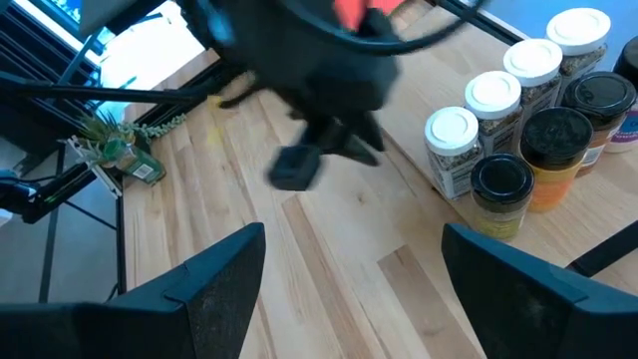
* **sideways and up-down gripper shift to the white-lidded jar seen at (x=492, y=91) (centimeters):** right 14 / up 3
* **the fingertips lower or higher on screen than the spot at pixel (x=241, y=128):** lower
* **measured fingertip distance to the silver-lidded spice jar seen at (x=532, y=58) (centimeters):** 27
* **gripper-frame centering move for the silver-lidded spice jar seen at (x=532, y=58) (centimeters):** right 17 / up 6
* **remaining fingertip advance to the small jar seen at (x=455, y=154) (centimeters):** 18
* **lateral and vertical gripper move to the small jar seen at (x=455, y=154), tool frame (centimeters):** right 10 / down 2
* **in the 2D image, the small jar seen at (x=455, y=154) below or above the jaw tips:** above
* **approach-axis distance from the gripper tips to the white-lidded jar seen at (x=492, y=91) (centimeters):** 19
